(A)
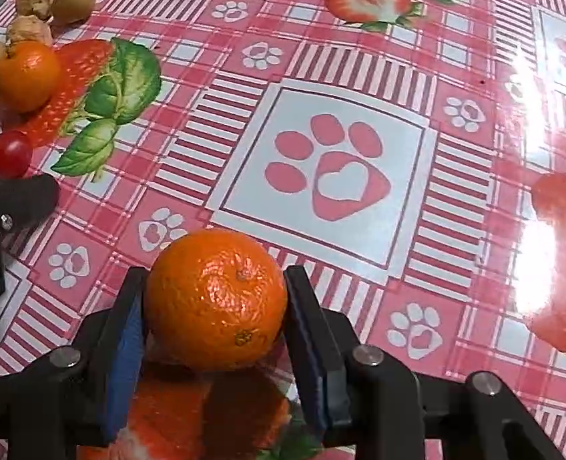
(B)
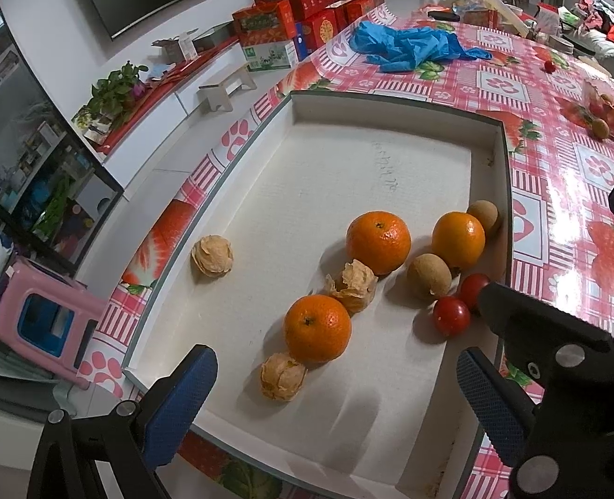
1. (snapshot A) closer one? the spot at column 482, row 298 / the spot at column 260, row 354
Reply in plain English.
Of the spot at column 482, row 298 and the spot at column 260, row 354, the shallower in depth is the spot at column 260, row 354.
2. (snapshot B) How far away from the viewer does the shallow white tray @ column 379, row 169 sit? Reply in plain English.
Looking through the camera, the shallow white tray @ column 379, row 169 is about 22.6 centimetres away.
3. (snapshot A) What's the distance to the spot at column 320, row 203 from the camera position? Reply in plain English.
By my estimate, the spot at column 320, row 203 is 14.7 centimetres from the camera.
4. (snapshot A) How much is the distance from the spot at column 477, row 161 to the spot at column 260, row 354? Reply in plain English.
The straight-line distance between the spot at column 477, row 161 and the spot at column 260, row 354 is 11.3 centimetres.
